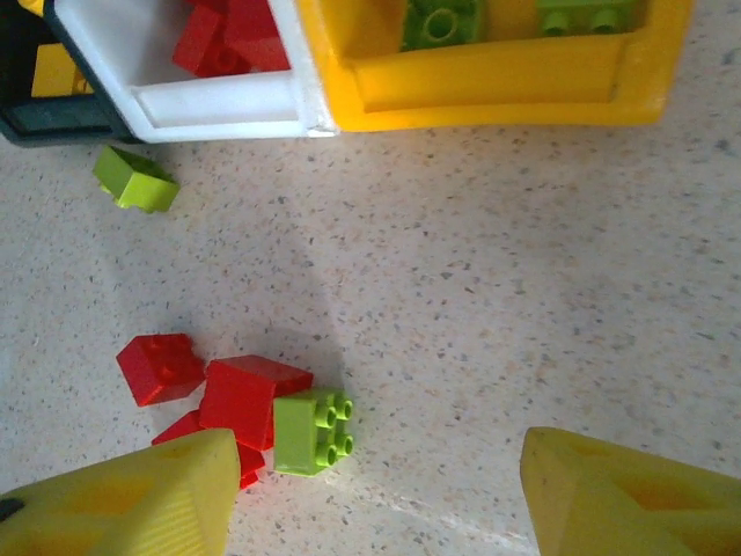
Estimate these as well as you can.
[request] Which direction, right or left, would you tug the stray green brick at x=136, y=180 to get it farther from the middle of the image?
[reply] left
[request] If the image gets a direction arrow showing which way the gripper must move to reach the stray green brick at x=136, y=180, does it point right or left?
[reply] left
